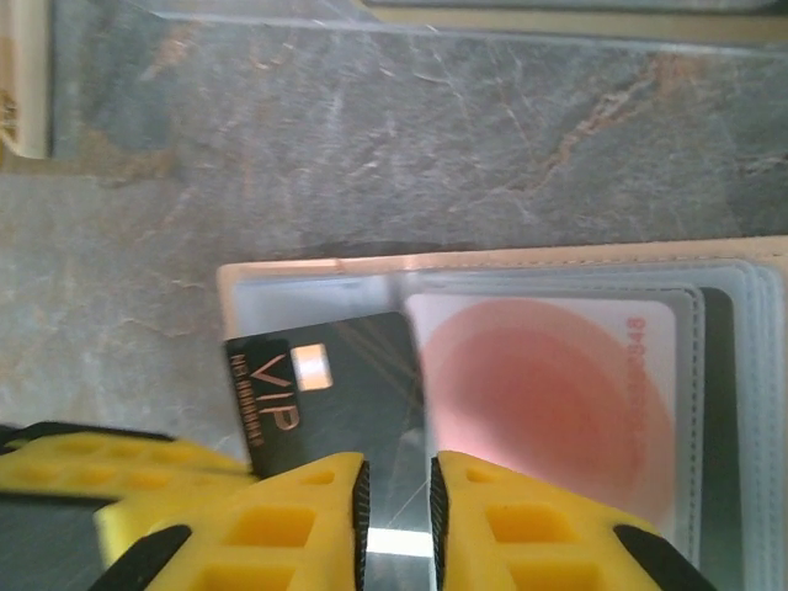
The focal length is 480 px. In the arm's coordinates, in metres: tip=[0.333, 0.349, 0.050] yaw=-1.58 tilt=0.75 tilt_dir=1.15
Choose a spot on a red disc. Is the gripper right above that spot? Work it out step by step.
Red disc: pixel (555, 395)
Going straight down, the gripper lands at: (457, 436)
Error right in the picture: about 0.021 m
Error up in the picture: about 0.015 m
Picture right, in the arm's axes = (cos(yaw), sin(yaw)) = (cos(-1.58), sin(-1.58)) = (-0.009, -1.000)
Picture up, in the arm's axes = (-sin(yaw), cos(yaw)) = (1.000, -0.009)
Move = error right * picture right + error up * picture up = 0.021 * (-0.009, -1.000) + 0.015 * (1.000, -0.009) = (0.015, -0.021) m
New position = tip + move = (0.333, 0.349) + (0.015, -0.021) = (0.348, 0.328) m
Length of the move = sqrt(0.015^2 + (-0.021)^2) = 0.026 m
Lined up (within 0.02 m)? 0.026 >= 0.02, so no
